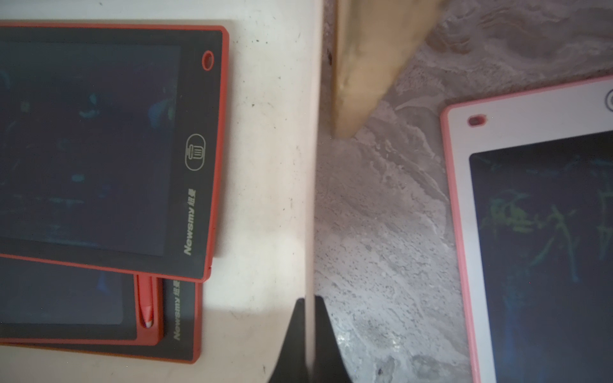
- How far sideways must you move the gripper to be aligned with the writing tablet @ x=113, y=94? A rough figure will do.
- 116 mm to the left
- Is the separation between the stylus @ x=145, y=281 and the tool tip below 50 mm?
- no
- What is the remaining forward travel for the fingers to reach the writing tablet @ x=113, y=94? A rough figure will do.
- 74 mm
